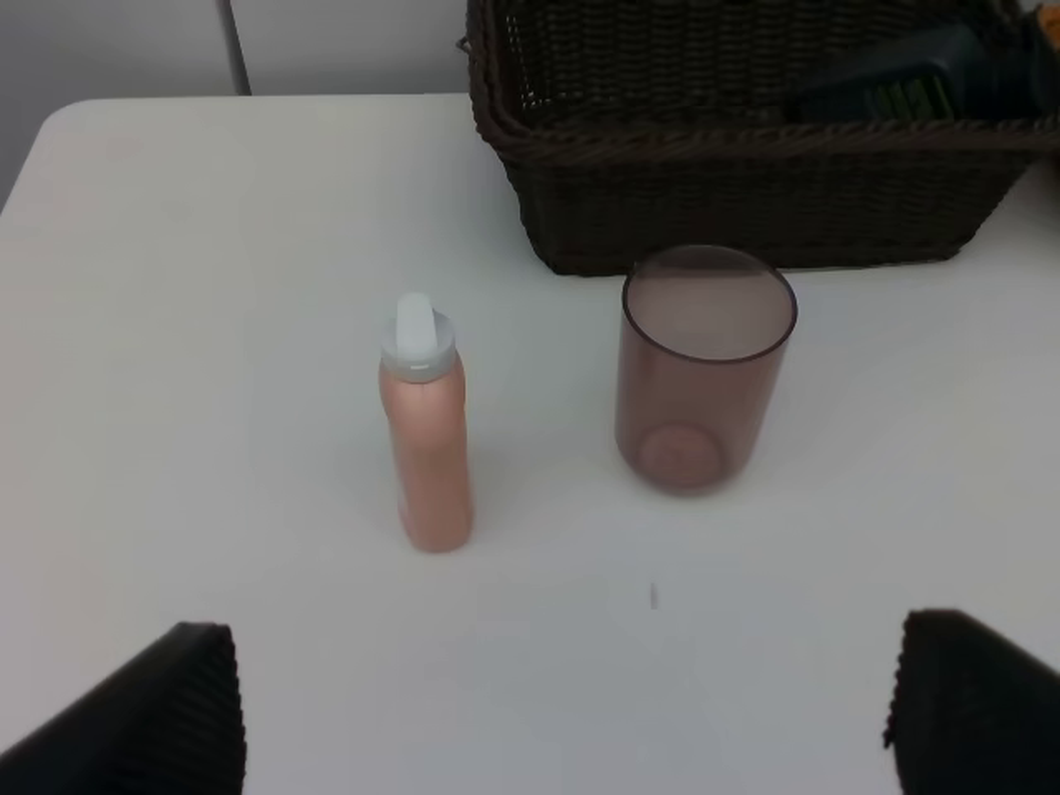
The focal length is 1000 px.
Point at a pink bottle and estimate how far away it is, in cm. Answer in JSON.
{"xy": [421, 371], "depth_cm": 37.1}
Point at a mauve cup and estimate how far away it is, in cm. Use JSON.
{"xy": [708, 313], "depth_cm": 44.0}
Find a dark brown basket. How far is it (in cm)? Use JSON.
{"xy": [626, 115], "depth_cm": 64.7}
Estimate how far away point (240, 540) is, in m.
0.445
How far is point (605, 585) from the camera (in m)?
0.431
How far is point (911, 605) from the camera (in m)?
0.425
